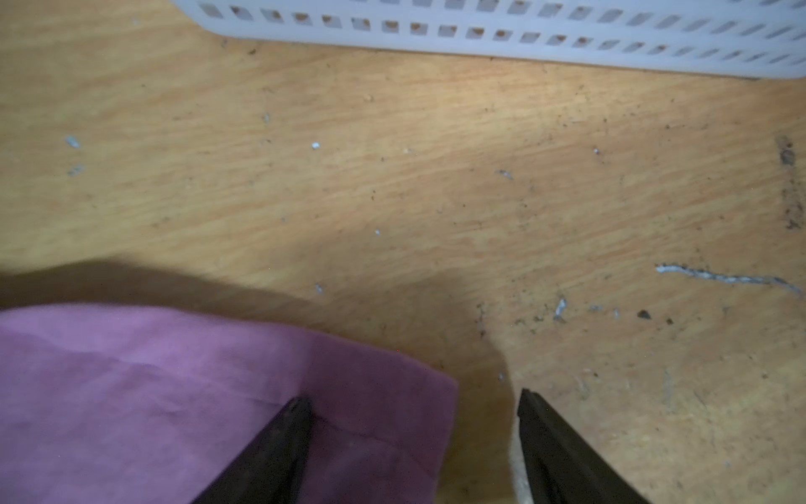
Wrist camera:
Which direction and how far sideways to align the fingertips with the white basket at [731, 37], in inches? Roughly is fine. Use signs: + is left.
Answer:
-5
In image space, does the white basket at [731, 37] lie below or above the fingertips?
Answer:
above
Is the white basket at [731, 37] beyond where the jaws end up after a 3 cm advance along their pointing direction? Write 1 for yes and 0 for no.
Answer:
1
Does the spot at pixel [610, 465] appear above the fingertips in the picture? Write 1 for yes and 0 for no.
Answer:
0
